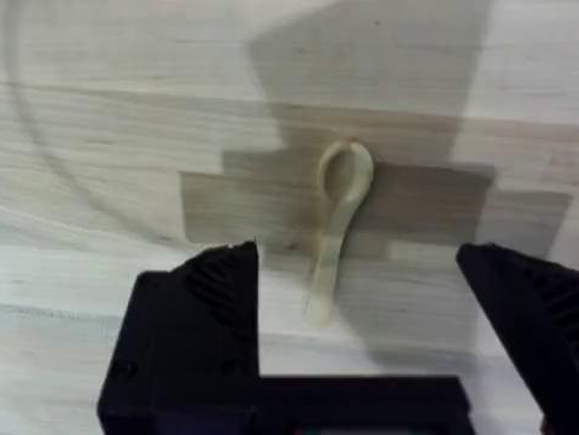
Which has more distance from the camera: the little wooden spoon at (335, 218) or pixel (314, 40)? little wooden spoon at (335, 218)
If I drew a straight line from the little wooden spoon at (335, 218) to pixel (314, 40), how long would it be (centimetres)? 8.3
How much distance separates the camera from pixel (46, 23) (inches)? 7.1
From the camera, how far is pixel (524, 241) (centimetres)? 22.6
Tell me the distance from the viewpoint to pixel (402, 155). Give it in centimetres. 20.6
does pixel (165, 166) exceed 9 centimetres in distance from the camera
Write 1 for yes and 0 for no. 1
